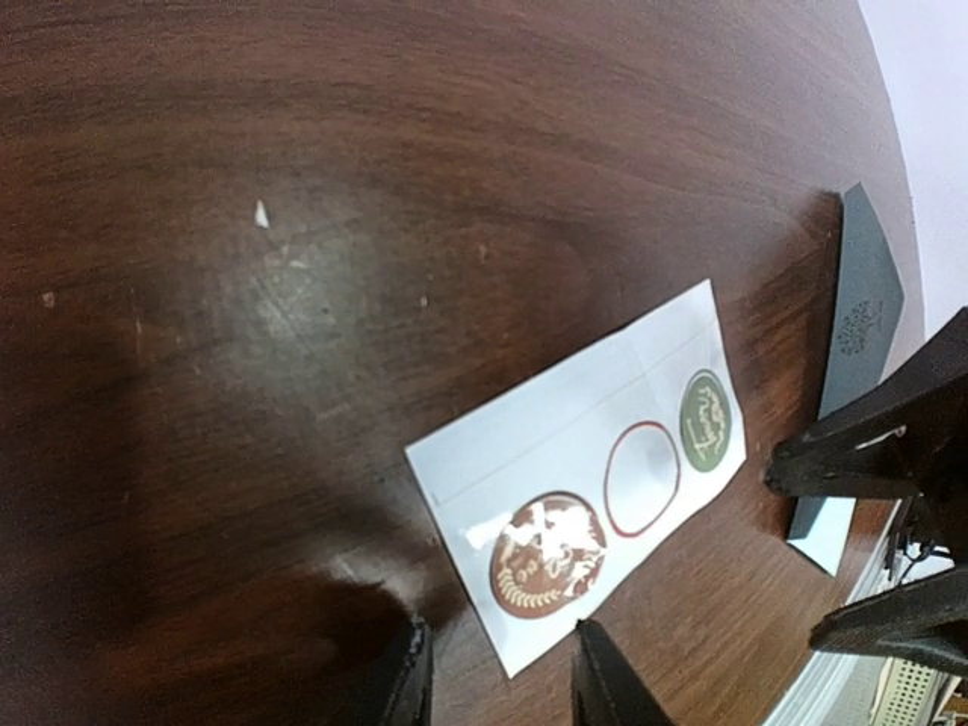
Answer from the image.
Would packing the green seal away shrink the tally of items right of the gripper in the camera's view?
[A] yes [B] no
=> A
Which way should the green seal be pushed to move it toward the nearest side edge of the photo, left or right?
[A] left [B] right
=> B
